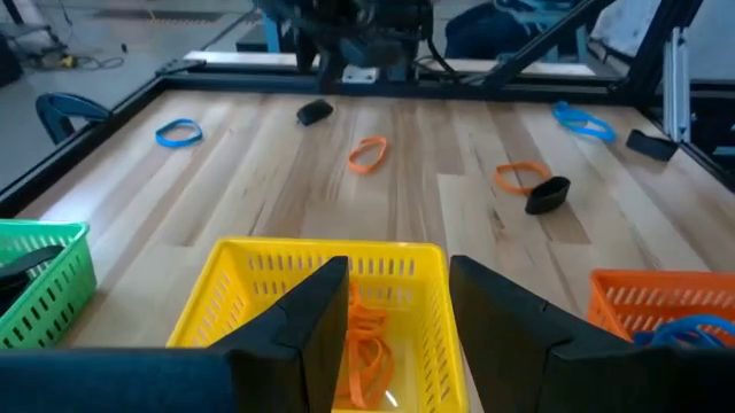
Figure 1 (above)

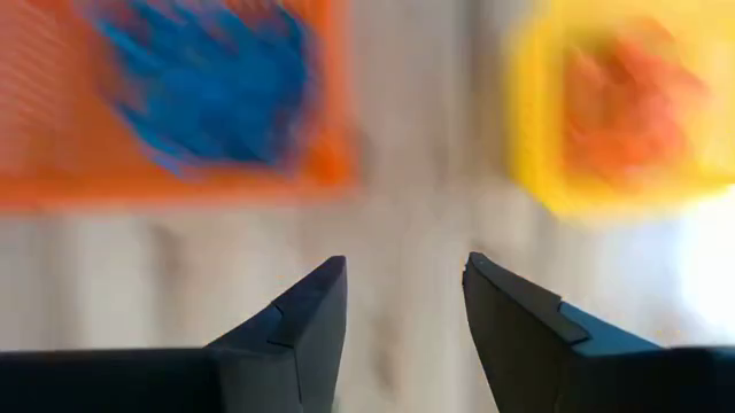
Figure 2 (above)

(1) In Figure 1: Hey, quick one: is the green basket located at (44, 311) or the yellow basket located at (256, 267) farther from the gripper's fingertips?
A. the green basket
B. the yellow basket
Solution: A
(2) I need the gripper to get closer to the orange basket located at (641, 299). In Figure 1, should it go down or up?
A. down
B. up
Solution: A
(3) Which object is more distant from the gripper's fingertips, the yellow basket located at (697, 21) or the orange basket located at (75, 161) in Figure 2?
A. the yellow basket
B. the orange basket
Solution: A
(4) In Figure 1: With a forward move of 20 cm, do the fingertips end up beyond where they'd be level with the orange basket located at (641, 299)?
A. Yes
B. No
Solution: A
